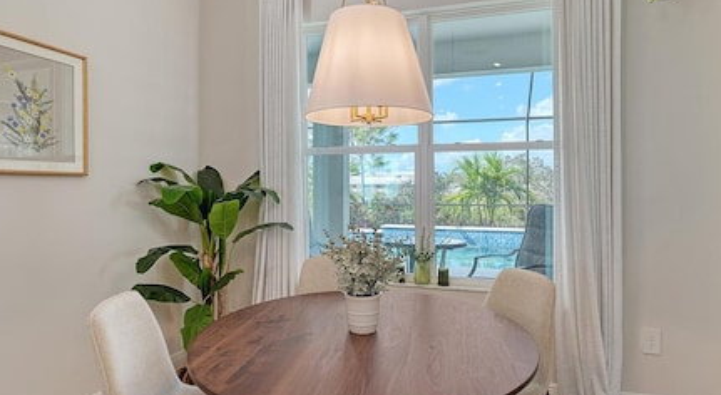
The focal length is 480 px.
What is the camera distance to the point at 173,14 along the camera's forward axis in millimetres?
3169

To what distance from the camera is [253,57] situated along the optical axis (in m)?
3.29

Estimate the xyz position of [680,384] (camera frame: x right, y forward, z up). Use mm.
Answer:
(1652, 2447, -962)

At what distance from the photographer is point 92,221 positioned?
8.53 ft

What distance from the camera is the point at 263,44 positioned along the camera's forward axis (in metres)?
3.15

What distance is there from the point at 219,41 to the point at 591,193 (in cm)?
260

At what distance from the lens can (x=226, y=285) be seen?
3.07 m

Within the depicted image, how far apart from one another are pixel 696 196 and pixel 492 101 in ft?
3.84

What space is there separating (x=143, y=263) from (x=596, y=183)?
8.02 feet

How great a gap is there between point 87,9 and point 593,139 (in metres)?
2.73

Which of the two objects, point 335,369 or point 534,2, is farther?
point 534,2

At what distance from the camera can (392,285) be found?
2.94 meters

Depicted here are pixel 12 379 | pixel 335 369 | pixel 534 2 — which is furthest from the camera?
pixel 534 2

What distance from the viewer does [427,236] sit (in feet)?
9.77

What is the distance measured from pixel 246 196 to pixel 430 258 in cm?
120

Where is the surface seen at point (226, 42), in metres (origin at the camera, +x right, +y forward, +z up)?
(-0.93, 3.36, 1.08)

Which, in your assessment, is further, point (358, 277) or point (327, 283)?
point (327, 283)

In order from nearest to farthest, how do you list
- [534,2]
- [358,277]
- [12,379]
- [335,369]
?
[335,369]
[358,277]
[12,379]
[534,2]

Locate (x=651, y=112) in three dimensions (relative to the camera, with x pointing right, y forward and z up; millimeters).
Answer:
(1517, 2450, 440)

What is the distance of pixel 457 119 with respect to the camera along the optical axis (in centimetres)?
290

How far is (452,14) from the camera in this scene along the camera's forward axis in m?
2.89

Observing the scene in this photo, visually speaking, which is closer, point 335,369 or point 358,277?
point 335,369

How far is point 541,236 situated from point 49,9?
9.23 feet
